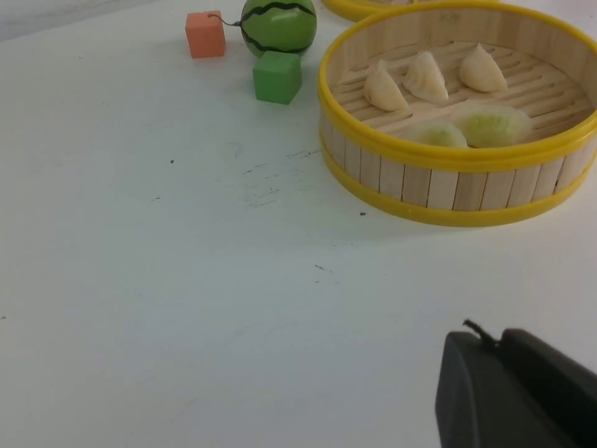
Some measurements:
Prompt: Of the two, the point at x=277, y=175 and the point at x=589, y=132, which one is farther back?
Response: The point at x=277, y=175 is the more distant one.

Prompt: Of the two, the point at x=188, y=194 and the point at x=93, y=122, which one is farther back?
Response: The point at x=93, y=122 is the more distant one.

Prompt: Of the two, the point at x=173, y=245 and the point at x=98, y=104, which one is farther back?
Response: The point at x=98, y=104 is the more distant one.

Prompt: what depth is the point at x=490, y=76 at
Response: The camera is 47.4cm from the point at x=490, y=76.

